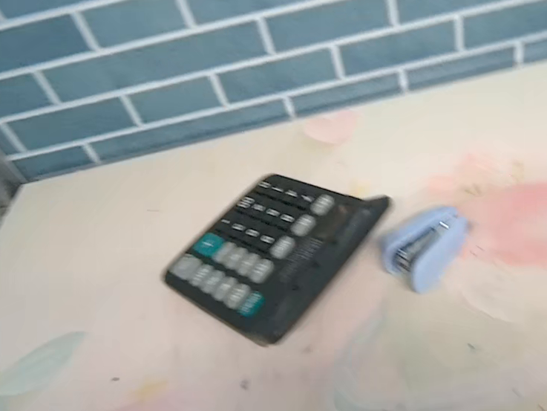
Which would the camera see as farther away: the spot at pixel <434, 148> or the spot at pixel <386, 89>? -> the spot at pixel <386, 89>
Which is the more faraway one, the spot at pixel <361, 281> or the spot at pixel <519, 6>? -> the spot at pixel <519, 6>
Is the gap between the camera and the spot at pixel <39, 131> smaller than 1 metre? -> yes
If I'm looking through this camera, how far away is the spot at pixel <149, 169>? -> about 0.522 metres
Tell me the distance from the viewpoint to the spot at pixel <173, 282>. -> about 0.381 metres
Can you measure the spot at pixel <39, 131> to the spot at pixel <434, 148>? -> about 0.400 metres
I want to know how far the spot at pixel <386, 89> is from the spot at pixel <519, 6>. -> about 0.153 metres
